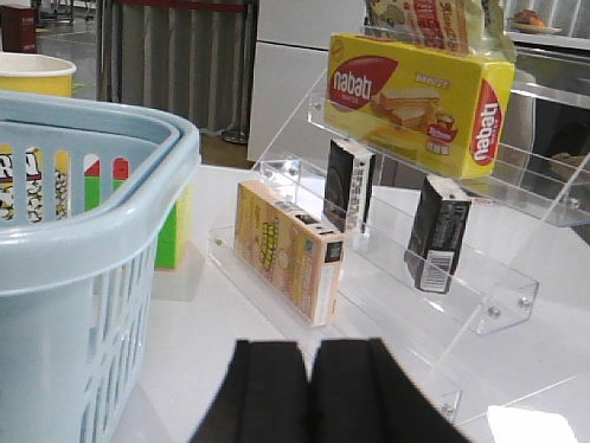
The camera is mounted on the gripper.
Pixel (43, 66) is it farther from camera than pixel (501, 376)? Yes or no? Yes
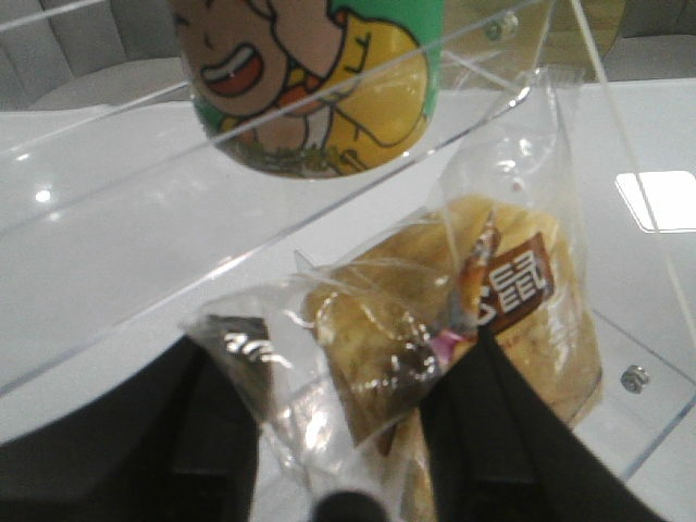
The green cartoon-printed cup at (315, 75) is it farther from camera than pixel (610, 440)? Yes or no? No
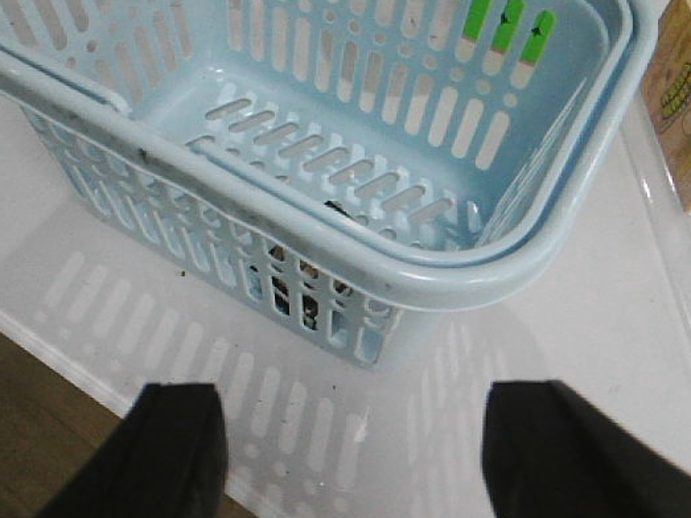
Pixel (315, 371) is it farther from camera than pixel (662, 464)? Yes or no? Yes
